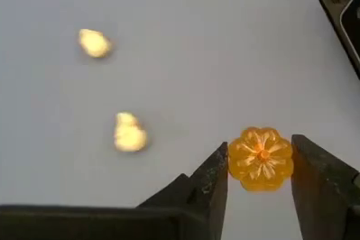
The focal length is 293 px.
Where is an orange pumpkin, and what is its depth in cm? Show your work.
Position in the image: (261, 159)
Edges: (261, 127), (261, 191)
Size in pixels = 191 - 127 = 64 px
True size ≈ 2.2 cm
Distance = focal length × true size / size in pixels = 293 × 2.2 / 64 = 10.1 cm
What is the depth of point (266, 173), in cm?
9.6
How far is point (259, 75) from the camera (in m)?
0.195
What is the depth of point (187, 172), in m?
0.171
